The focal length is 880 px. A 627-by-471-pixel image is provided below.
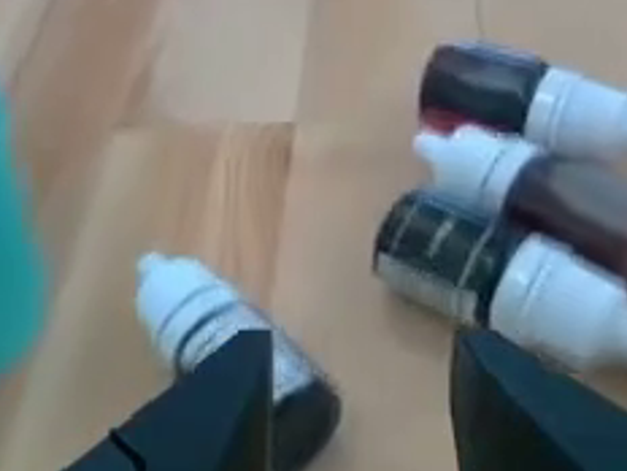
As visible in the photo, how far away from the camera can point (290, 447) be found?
0.441 feet

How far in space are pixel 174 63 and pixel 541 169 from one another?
4.30 inches

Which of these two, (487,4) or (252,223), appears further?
(487,4)

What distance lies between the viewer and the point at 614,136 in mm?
168

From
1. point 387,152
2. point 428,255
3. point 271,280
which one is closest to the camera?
point 428,255

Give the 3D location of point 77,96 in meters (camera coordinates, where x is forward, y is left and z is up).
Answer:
(0.223, 0.061, 0.036)

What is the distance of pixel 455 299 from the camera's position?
0.15m

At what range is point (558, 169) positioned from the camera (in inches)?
6.11

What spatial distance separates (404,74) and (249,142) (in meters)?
0.04

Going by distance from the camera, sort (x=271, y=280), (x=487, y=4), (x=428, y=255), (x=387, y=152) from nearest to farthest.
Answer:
1. (x=428, y=255)
2. (x=271, y=280)
3. (x=387, y=152)
4. (x=487, y=4)

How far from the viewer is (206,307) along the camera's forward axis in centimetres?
14.6

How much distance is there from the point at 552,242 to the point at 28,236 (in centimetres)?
9.4

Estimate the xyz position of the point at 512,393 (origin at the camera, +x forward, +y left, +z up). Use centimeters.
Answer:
(8.5, -1.9, -1.5)

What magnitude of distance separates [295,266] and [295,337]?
0.68 inches

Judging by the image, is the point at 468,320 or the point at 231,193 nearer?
the point at 468,320

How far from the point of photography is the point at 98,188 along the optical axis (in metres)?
0.20

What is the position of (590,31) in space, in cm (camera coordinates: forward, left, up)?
(21.0, -6.6, 4.9)

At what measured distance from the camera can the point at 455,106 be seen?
179 millimetres

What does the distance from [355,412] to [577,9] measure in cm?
12.4

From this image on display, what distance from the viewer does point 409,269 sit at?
152mm

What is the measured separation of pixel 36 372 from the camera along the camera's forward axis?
16.4cm

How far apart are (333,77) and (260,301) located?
70 mm
